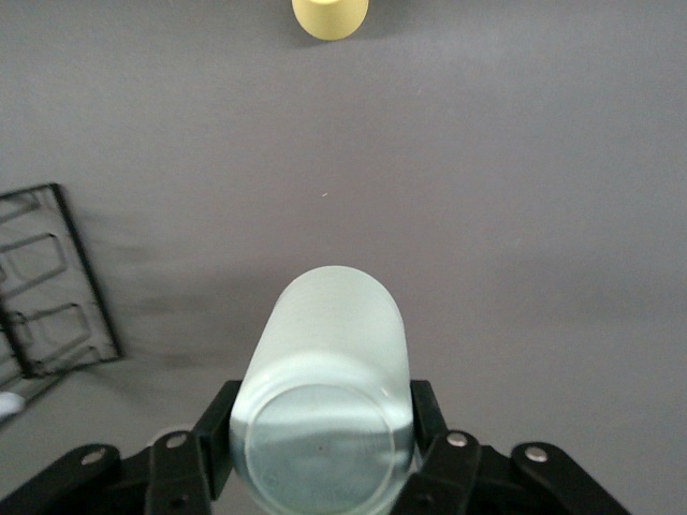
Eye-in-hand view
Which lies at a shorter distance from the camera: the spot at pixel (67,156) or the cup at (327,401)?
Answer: Going with the cup at (327,401).
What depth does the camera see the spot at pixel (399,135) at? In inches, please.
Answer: Around 17.5 in.
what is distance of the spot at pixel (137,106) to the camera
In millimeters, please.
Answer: The depth is 440 mm.
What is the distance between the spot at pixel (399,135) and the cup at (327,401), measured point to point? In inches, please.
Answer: I get 14.6 in.
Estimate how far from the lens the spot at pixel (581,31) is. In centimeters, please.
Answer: 41.4 cm or so.
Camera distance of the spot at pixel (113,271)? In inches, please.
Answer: 19.4 in or so.
